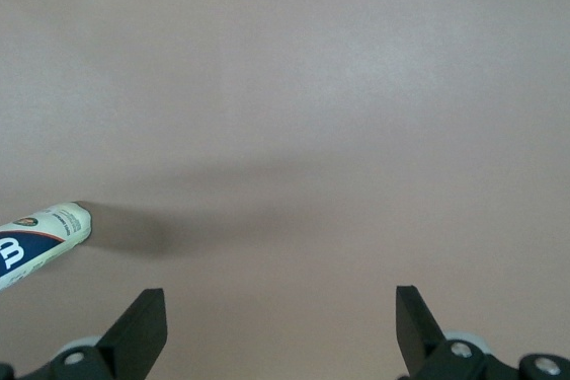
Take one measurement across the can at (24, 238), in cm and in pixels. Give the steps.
Physical size ≈ 7.1 cm
Edges: (14, 221), (41, 267)
Apparent size = sqrt((41 - 14)^2 + (267 - 221)^2) = 53 px
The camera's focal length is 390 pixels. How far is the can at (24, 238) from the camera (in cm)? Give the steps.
Distance = focal length * physical size / apparent size = 390 * 7.1 / 53 = 52.2 cm
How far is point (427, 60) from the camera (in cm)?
60.2
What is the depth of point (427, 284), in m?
0.648
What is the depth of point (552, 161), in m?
0.617
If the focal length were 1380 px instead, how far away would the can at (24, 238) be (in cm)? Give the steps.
Distance = focal length * physical size / apparent size = 1380 * 7.1 / 53 = 184.9 cm
